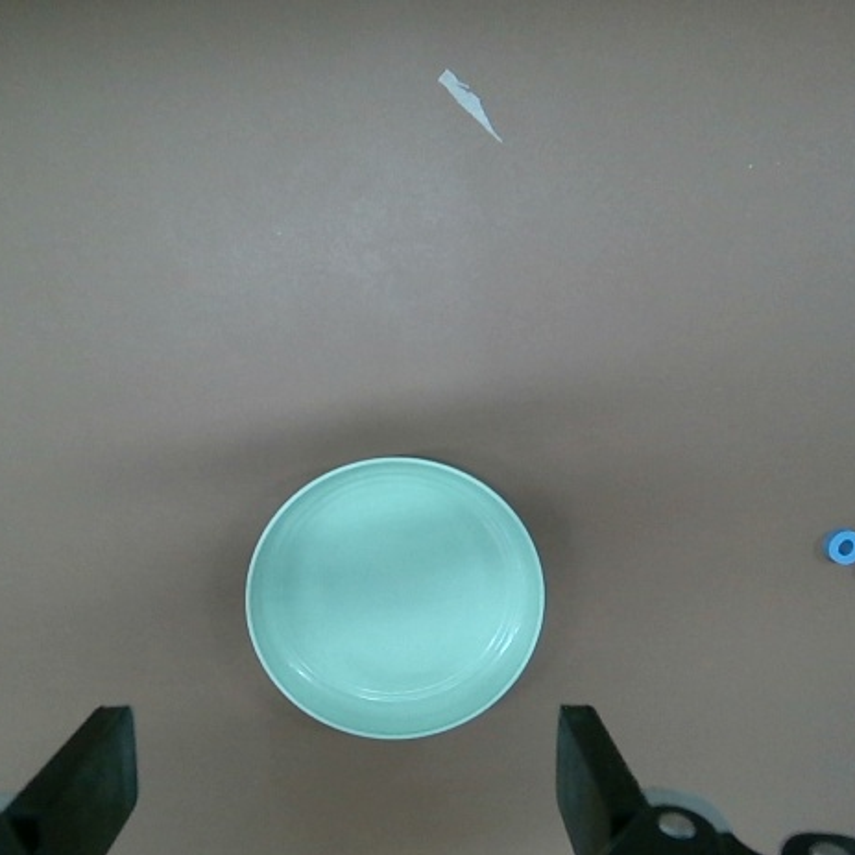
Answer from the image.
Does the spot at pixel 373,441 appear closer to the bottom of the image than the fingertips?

No.

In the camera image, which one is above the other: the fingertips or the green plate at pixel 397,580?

The green plate at pixel 397,580.

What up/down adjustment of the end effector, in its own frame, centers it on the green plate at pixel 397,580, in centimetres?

5.6 cm down.

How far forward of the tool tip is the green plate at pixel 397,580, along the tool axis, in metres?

About 0.328 m.

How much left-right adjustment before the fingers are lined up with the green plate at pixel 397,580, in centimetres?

1.3 cm to the right.

